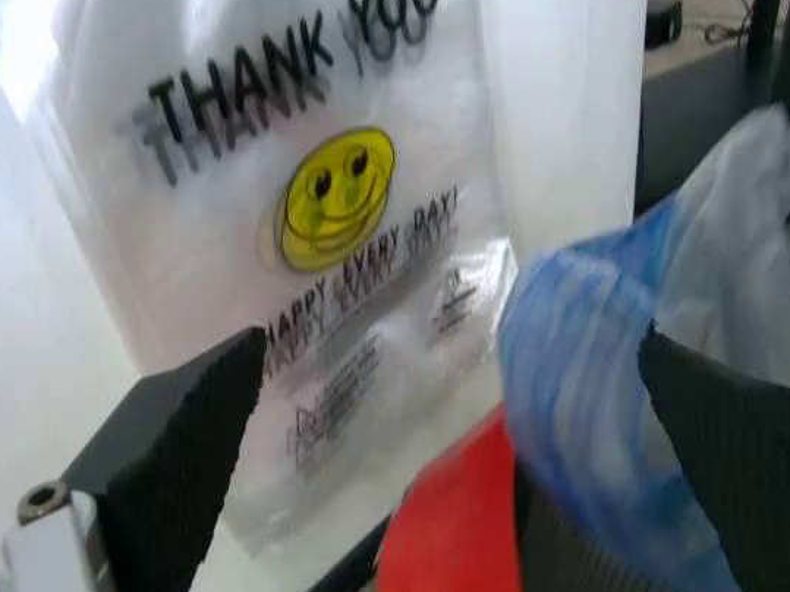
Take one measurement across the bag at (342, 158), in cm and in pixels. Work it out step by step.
Real span ≈ 33.8 cm
Edges: (98, 277), (485, 89)
Apparent span = sqrt((485 - 98)^2 + (277 - 89)^2) = 430 px
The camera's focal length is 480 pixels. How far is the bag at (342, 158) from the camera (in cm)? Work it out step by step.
Distance = focal length * real span / apparent span = 480 * 33.8 / 430 = 37.7 cm
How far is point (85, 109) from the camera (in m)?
0.266
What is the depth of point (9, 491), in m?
0.345
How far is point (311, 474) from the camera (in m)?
0.414
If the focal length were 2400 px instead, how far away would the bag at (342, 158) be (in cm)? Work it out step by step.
Distance = focal length * real span / apparent span = 2400 * 33.8 / 430 = 188.7 cm
